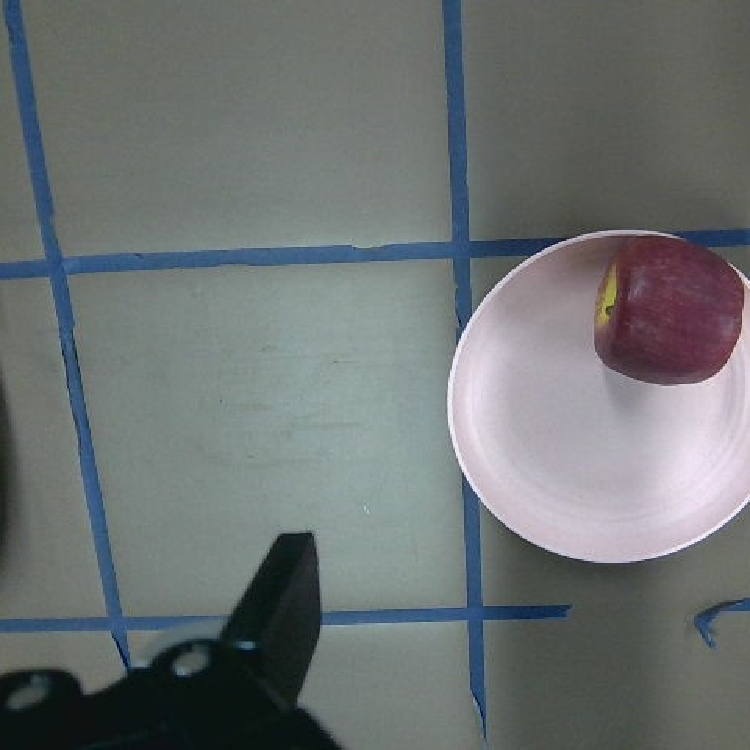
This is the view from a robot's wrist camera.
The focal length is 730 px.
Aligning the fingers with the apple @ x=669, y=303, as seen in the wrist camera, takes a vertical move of 3.0 cm up.
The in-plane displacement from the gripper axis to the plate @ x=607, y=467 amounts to 5.9 cm to the right and 8.1 cm down.
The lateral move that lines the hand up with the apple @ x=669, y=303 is 7.4 cm to the right.
